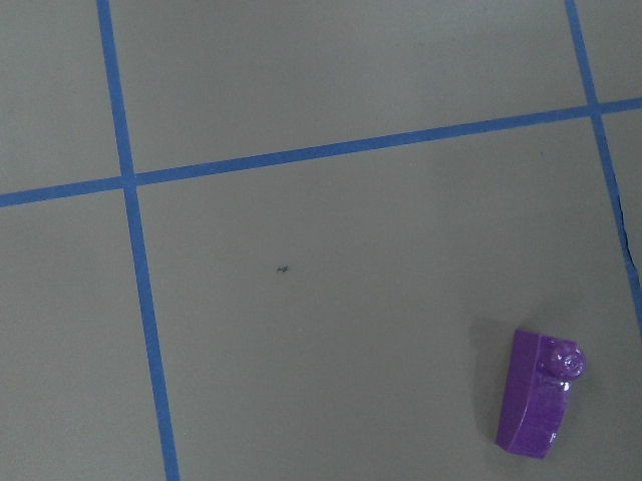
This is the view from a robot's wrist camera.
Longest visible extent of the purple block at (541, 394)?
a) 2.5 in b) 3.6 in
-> b) 3.6 in
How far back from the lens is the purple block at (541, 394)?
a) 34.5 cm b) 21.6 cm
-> a) 34.5 cm
